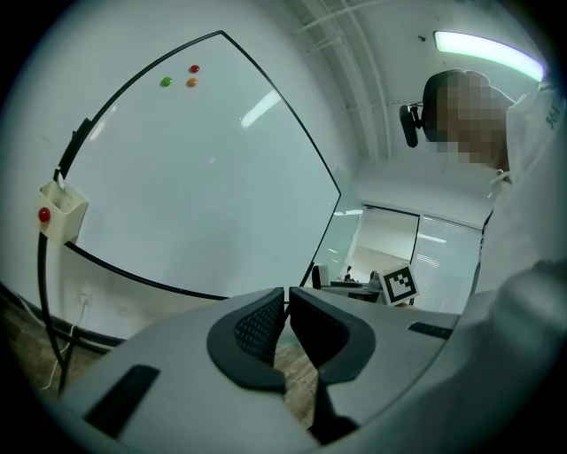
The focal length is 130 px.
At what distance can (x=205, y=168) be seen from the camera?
0.36m

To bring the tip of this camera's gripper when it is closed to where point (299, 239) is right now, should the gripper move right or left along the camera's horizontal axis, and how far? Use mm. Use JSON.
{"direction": "right", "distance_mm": 77}

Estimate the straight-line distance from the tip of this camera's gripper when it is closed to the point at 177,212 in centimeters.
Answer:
40.4

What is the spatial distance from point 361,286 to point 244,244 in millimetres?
424

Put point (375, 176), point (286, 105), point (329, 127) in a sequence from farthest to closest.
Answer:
point (375, 176), point (329, 127), point (286, 105)

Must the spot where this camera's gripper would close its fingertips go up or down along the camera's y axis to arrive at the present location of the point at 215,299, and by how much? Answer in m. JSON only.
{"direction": "down", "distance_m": 0.250}

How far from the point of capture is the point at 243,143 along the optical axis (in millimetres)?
424

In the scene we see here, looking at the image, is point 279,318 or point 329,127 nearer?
point 279,318

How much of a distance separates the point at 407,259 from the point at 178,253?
299.1 cm

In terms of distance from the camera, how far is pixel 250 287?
0.57 metres

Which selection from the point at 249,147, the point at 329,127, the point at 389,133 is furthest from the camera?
the point at 389,133

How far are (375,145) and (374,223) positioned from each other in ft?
4.75

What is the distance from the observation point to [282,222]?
63.6cm

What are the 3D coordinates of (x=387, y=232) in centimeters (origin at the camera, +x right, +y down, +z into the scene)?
(193.8, 15.4, 216.7)

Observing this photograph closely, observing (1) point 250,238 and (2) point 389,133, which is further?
(2) point 389,133

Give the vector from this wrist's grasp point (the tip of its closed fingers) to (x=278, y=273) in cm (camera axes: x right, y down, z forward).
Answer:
(-4.3, 21.1, 58.6)

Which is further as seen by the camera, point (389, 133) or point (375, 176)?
point (375, 176)

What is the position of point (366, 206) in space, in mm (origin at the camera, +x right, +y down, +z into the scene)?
(1406, -321, 2099)

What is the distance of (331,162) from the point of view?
62.01 inches

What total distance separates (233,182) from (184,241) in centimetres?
25.4

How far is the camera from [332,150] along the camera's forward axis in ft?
5.06

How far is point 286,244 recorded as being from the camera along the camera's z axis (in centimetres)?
69.0

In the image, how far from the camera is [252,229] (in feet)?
1.73

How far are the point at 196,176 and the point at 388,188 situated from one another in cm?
265.1

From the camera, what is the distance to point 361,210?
6.946ft

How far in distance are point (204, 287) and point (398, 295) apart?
567mm

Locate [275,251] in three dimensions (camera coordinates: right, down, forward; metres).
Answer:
(-0.049, 0.131, 0.641)
